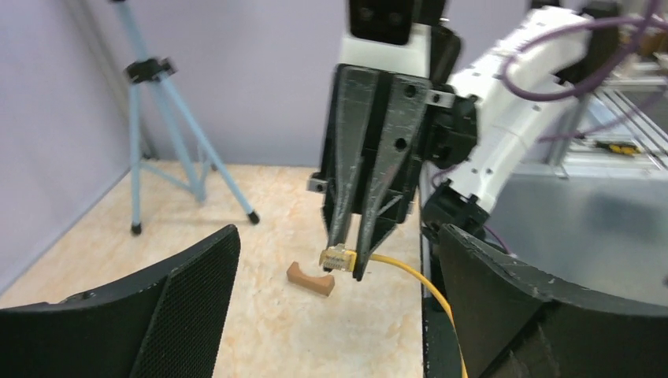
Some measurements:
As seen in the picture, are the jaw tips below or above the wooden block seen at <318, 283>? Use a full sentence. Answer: The jaw tips appear above the wooden block seen at <318, 283> in the picture.
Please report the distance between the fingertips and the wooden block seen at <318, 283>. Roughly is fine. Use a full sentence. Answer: From the fingertips, the distance to the wooden block seen at <318, 283> comes to 41 centimeters.
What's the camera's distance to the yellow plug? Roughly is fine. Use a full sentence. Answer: The camera depth at the yellow plug is 17 centimeters.
